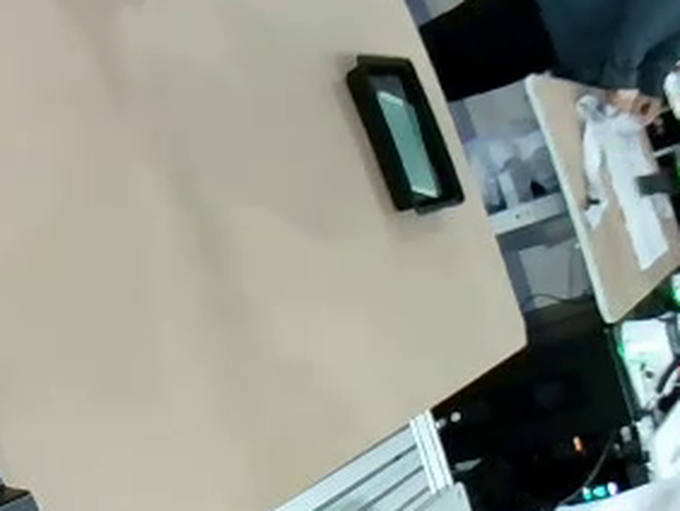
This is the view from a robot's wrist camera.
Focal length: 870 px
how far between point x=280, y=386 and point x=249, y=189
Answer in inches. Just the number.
6.9
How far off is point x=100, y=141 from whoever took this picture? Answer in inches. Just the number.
24.7
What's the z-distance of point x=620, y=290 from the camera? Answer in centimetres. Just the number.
212.9
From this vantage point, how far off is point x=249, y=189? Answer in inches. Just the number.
29.8
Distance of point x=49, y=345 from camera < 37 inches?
Yep
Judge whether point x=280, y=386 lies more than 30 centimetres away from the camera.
Yep
